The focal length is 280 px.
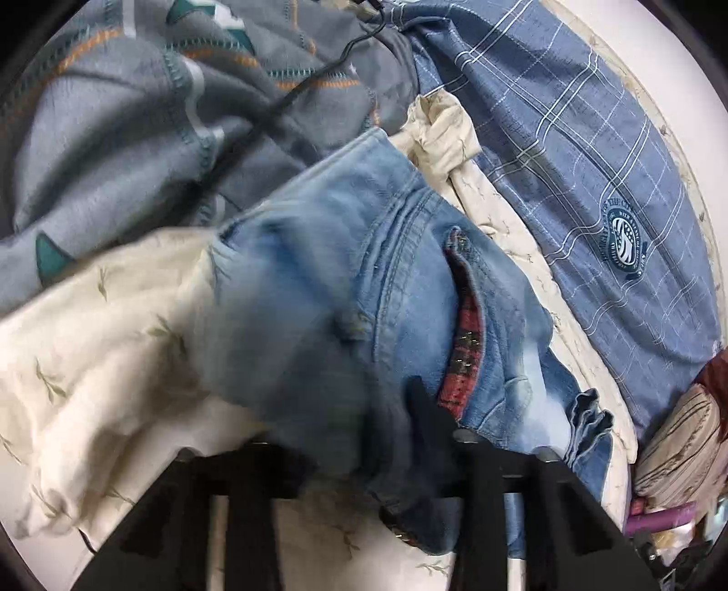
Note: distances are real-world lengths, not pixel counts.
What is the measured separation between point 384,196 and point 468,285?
0.221 ft

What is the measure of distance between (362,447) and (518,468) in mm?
59

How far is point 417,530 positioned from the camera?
8.8cm

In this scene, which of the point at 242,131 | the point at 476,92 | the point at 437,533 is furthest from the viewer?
the point at 476,92

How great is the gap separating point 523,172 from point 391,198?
0.313 metres

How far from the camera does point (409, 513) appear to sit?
0.299ft

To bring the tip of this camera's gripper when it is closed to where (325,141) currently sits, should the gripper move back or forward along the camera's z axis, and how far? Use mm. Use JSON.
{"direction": "forward", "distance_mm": 41}

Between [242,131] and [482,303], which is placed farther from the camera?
[482,303]

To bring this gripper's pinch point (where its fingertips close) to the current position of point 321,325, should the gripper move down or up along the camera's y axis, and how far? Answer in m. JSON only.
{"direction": "up", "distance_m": 0.030}

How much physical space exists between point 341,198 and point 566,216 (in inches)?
15.56

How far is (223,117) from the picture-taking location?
0.326ft

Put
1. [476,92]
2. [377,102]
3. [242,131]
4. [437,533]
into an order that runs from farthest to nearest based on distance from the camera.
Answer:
[476,92] → [377,102] → [242,131] → [437,533]

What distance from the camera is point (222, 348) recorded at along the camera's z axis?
0.086 metres

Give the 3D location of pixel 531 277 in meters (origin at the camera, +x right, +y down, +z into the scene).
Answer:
(0.241, -0.051, 0.345)

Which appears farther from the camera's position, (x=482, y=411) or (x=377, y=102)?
(x=377, y=102)

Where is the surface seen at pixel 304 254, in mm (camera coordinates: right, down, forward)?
(-23, -23, 107)

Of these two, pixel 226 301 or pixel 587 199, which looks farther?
pixel 587 199

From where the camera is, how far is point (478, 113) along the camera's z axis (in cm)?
29.5

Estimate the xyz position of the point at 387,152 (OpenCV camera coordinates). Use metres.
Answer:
(0.015, -0.095, 0.146)

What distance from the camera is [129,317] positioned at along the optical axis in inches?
2.92

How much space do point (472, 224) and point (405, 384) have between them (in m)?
0.123

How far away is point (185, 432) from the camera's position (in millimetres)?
87

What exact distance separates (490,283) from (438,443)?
12.3cm

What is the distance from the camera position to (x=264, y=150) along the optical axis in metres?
0.131

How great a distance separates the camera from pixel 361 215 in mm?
129

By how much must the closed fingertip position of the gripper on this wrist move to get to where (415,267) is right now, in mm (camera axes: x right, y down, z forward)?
(26, -57, 7)

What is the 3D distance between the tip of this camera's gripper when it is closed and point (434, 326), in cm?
4.5
